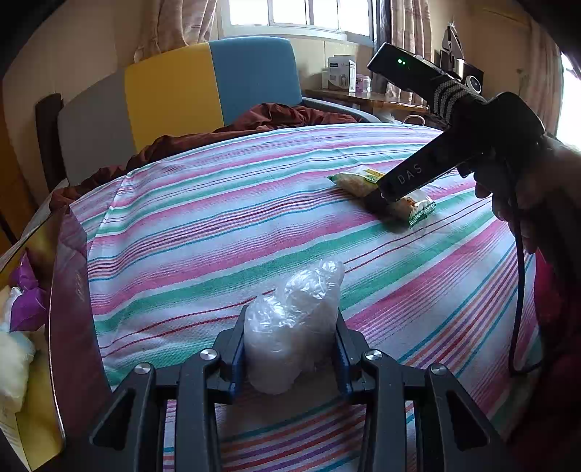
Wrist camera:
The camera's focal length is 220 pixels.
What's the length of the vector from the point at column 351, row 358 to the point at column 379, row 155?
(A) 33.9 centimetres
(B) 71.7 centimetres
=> A
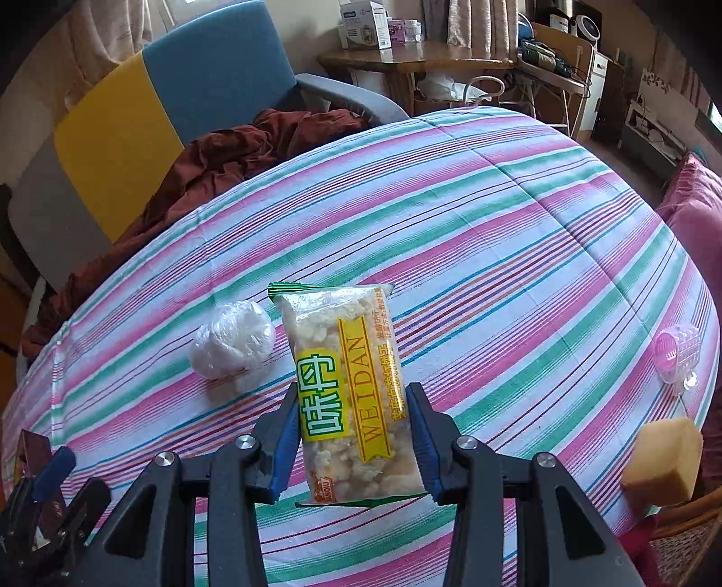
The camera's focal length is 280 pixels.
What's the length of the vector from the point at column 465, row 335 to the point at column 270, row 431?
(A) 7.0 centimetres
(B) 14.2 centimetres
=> B
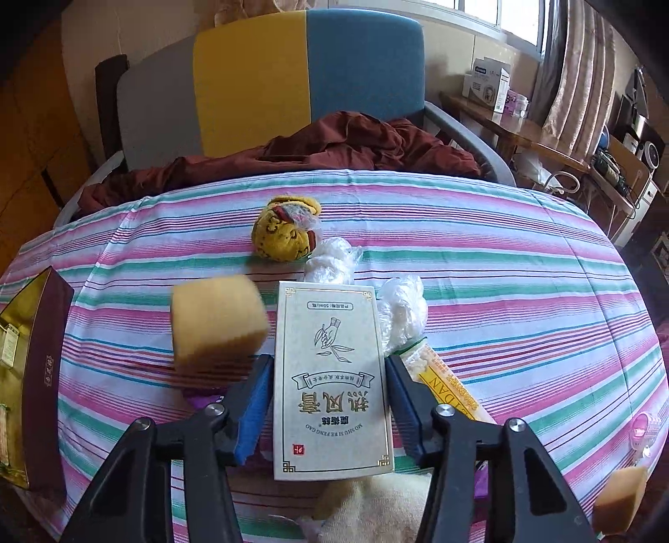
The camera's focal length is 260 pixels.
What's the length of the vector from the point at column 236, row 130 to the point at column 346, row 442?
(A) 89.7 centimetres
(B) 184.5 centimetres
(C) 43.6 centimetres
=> A
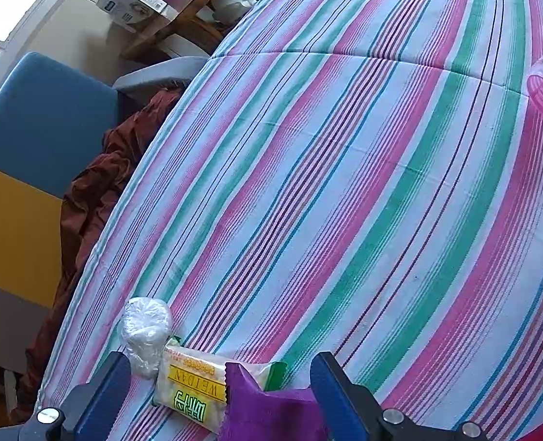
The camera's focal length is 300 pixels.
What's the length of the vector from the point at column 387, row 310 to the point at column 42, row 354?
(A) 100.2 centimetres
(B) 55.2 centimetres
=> B
